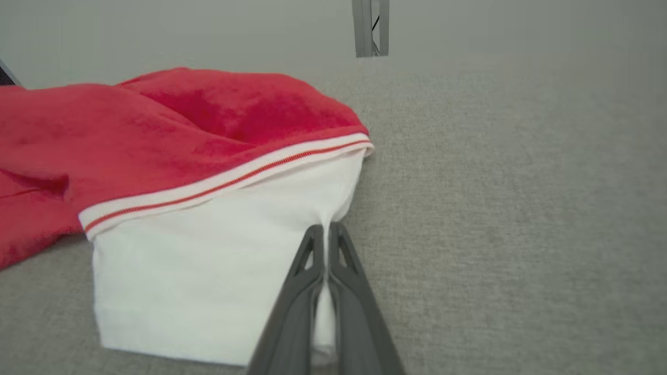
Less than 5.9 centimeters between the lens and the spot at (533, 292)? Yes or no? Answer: No.
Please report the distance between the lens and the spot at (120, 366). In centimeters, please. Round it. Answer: Approximately 11 centimeters.
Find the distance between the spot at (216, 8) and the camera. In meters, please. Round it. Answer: Approximately 0.53 meters.
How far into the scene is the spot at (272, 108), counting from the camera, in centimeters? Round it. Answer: Approximately 17 centimeters.
